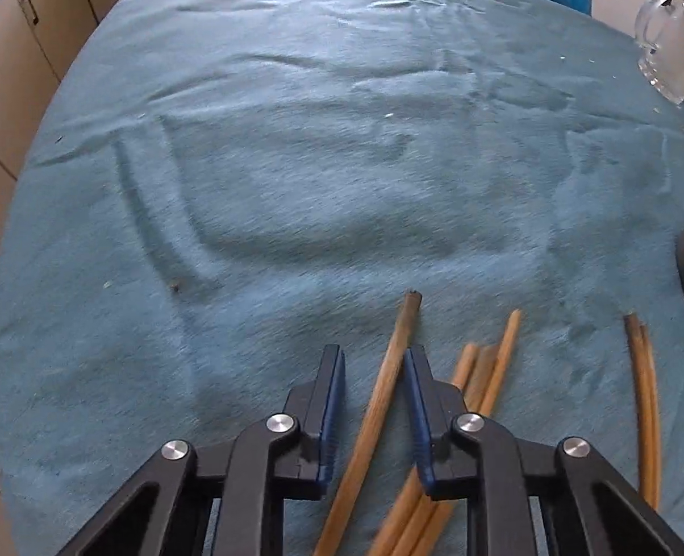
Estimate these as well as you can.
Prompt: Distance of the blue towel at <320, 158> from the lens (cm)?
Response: About 15.8 centimetres

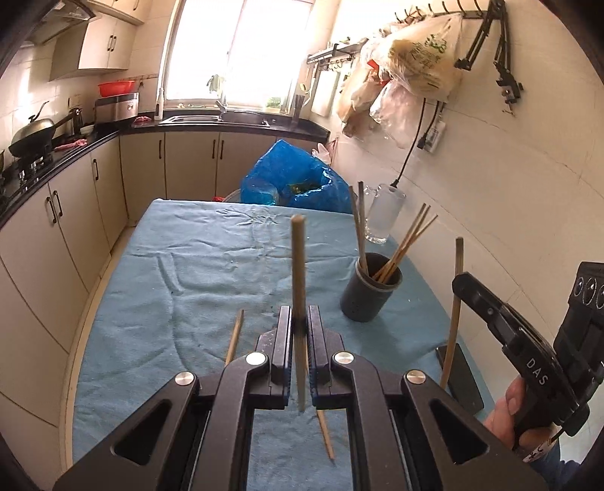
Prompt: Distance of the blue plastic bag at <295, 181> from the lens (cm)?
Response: About 90.8 centimetres

